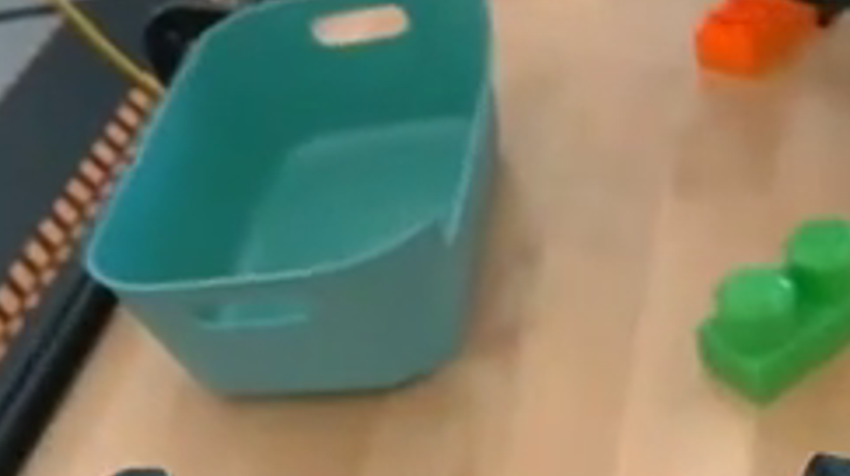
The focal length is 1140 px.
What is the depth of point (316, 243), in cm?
53.8
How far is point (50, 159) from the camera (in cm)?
252.7
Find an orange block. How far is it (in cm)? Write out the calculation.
Pixel: (760, 26)
Edge pixels: (722, 1), (781, 61)
Apparent span = √((781 − 722)² + (61 − 1)²) = 84 px
Actual span ≈ 4.0 cm
Distance from the camera = focal length × actual span ÷ apparent span = 1140 × 4.0 ÷ 84 = 54.3 cm
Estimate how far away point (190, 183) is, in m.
0.522
